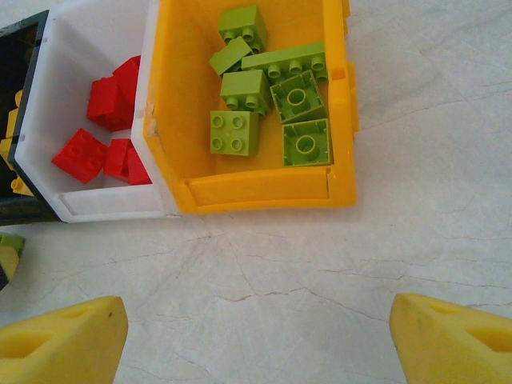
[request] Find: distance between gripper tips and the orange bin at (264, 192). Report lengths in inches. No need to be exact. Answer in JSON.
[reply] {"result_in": 4}
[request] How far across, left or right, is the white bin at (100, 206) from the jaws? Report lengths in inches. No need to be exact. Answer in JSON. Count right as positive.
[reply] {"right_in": -5}
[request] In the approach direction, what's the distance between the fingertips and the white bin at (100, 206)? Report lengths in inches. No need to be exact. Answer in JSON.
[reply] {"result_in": 6}
